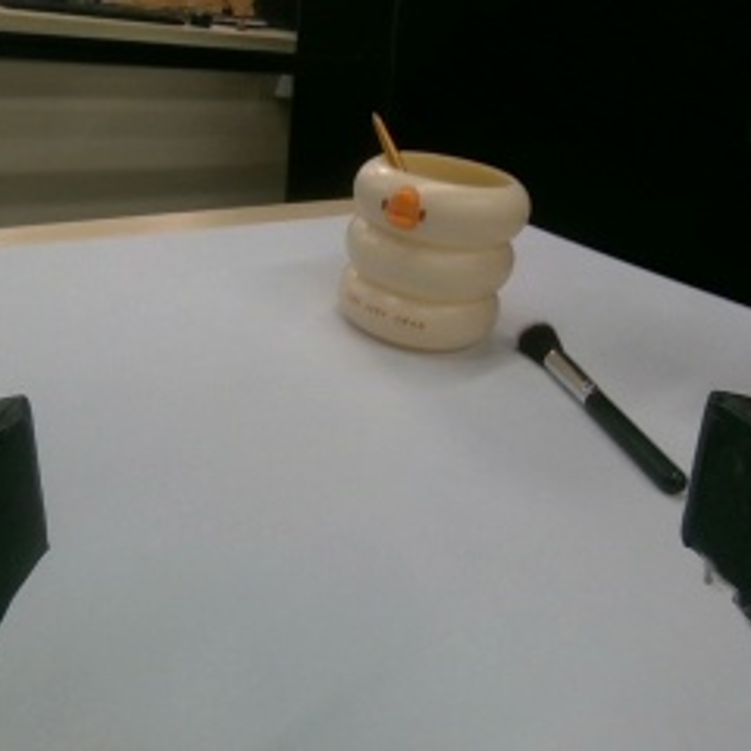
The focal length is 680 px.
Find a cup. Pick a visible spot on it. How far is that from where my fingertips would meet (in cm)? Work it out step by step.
Where the fingertips would meet: at (352, 421), depth ≈ 11.4 cm
Cup: at (439, 220), depth ≈ 36.2 cm
Ahead = object depth − fingertip depth = 36.2 − 11.4 = 24.8 cm
Right of the fingertips ≈ 6.8 cm
Down from the fingertips ≈ -9.1 cm
Distance = √(ahead² + right² + down²) = √(24.8² + 6.8² + (-9.1)²) = 27.3 cm
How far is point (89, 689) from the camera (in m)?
0.190
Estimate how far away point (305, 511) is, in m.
0.269
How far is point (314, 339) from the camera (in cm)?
40.4
